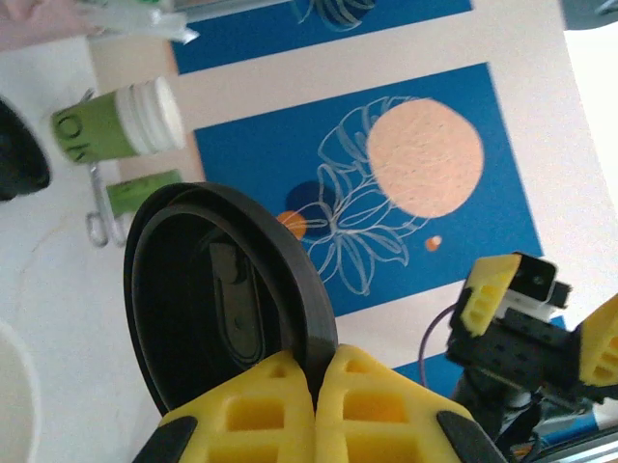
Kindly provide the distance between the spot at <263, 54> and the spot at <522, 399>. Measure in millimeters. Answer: I'd say 706 mm.
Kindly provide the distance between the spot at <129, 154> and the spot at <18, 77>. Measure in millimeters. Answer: I'd say 136 mm.
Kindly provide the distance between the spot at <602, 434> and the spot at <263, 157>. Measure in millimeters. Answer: I'd say 851 mm.
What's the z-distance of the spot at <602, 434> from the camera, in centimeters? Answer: Roughly 73.5 cm from the viewpoint.
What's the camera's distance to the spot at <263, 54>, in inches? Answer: Estimated at 29.3 in.
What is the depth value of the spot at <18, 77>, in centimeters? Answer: Around 41.7 cm.
